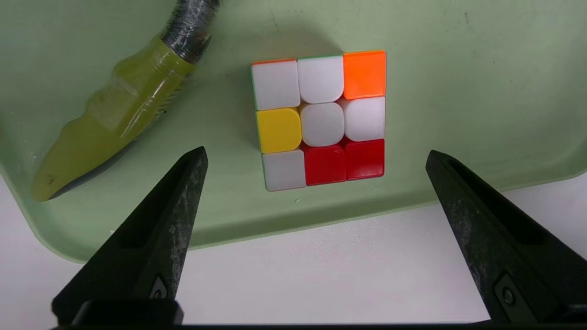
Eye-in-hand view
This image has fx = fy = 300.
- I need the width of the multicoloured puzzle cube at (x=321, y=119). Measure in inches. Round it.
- It measures about 2in.
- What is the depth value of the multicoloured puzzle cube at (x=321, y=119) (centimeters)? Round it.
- That's 12cm.
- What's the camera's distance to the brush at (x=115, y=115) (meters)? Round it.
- The brush at (x=115, y=115) sits about 0.14m away.
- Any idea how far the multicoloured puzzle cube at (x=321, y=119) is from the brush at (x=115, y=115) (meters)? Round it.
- About 0.10m, straight-line.
